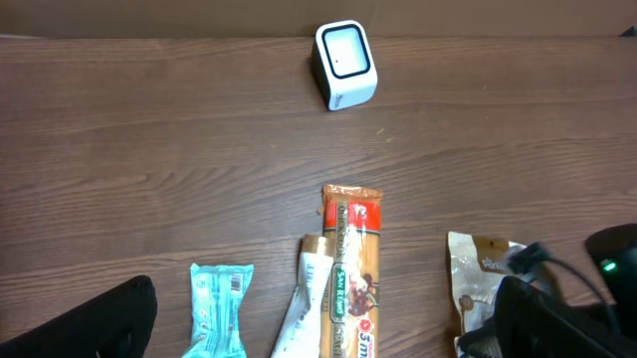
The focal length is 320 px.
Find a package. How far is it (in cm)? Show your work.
Location: (350, 314)
Edge pixels: (331, 271), (378, 272)
Size in the image = √((378 - 331)² + (272 - 271)²) = 47 px
Actual size ≈ 7.2 cm
Distance from the camera = focal length × actual size / size in the image = 320 × 7.2 / 47 = 49.0 cm
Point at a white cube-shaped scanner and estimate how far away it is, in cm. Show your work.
Location: (343, 69)
Edge pixels: (330, 23), (354, 104)
Size in the image = √((354 - 330)² + (104 - 23)²) = 84 px
Actual size ≈ 13.8 cm
Distance from the camera = focal length × actual size / size in the image = 320 × 13.8 / 84 = 52.6 cm
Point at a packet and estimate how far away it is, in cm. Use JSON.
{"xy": [479, 268], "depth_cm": 51.1}
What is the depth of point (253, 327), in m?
0.45
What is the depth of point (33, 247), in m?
0.44
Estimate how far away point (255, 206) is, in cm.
50.6
